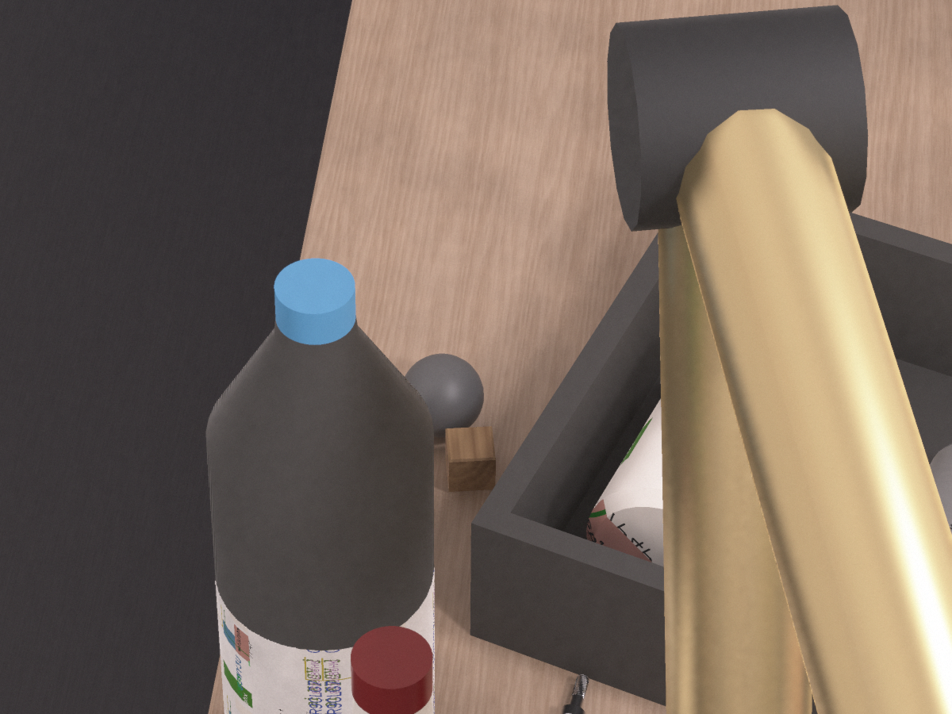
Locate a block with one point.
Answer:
[470,458]

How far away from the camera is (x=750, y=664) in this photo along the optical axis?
51.28 inches

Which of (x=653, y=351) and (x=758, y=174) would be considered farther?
(x=653, y=351)

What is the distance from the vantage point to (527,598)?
5.133 ft

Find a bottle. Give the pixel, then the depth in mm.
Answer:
(316, 502), 1334 mm

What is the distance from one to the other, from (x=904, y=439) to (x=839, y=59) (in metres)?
0.158

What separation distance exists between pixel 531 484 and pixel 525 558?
0.038 meters

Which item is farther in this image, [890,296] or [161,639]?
[161,639]

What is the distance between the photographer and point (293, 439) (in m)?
1.328

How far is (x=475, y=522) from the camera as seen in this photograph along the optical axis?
5.077 feet

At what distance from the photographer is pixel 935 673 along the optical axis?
1.052 meters

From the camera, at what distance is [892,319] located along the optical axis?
170.7cm

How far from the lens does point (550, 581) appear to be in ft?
5.085

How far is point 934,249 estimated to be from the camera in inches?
65.87

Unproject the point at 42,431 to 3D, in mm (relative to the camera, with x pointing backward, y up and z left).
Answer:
(-2818, -60, 345)

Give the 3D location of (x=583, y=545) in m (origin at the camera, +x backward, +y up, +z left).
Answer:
(-1.538, -0.082, -0.047)

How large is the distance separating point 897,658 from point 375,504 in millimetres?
330

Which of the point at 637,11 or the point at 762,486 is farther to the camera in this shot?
the point at 637,11

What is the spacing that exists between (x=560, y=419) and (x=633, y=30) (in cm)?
39.9
